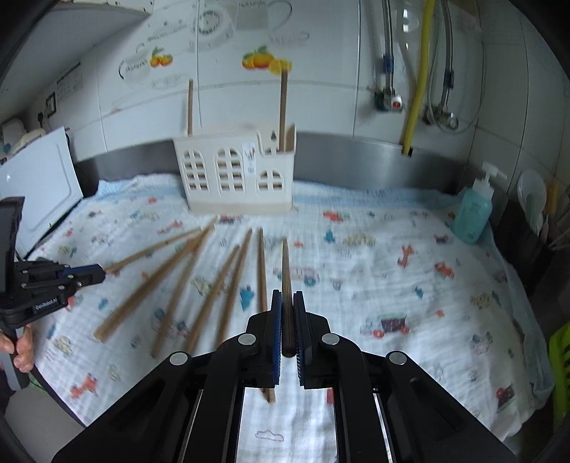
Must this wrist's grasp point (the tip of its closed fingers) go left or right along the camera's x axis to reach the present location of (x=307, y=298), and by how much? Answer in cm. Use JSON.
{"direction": "right", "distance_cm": 2.5}

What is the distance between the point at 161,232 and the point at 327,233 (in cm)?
27.0

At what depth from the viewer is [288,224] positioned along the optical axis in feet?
1.133

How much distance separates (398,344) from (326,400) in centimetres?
9.4

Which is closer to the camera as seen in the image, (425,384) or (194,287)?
(425,384)

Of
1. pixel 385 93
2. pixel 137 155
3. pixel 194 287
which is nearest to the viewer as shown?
pixel 194 287

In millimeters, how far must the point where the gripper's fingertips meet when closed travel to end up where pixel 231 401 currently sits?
82

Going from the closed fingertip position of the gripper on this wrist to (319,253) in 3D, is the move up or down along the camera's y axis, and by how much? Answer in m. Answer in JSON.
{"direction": "up", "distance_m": 0.022}

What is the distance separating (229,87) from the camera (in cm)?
35.9

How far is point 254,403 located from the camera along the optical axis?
147mm

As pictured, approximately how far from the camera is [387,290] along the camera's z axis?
0.242 metres

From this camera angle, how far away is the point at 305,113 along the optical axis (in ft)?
1.276

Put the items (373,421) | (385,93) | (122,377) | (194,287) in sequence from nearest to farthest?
(373,421)
(122,377)
(194,287)
(385,93)

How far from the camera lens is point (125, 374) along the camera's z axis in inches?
5.78

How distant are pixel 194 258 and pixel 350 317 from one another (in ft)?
0.689

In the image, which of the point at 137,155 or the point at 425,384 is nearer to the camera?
the point at 425,384

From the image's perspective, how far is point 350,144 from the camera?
0.397m

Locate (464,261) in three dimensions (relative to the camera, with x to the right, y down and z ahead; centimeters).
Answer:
(30.3, 3.3, 27.5)

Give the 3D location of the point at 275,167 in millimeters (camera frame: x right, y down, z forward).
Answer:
(-14, -112, 314)

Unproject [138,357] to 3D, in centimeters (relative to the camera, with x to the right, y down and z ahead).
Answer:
(-15.1, 11.8, 16.6)

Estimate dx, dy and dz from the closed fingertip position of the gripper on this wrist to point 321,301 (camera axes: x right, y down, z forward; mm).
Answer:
(40, 29, 104)

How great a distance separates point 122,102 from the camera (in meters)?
0.356

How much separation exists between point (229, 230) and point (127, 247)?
0.597 ft

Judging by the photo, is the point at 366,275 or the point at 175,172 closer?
the point at 366,275

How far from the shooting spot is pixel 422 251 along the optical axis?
294mm

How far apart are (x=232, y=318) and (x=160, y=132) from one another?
472 mm

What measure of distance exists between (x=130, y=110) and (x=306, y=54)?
0.438 metres
